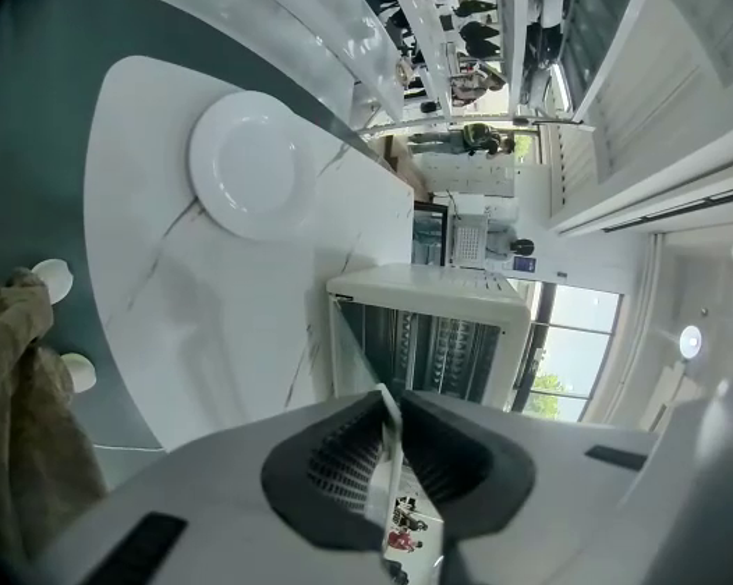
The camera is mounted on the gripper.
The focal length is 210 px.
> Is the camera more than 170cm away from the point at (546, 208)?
yes
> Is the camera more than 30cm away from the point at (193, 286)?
no
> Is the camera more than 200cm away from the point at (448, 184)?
yes
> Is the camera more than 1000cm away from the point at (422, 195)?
no
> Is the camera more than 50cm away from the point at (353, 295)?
no
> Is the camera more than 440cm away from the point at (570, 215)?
no
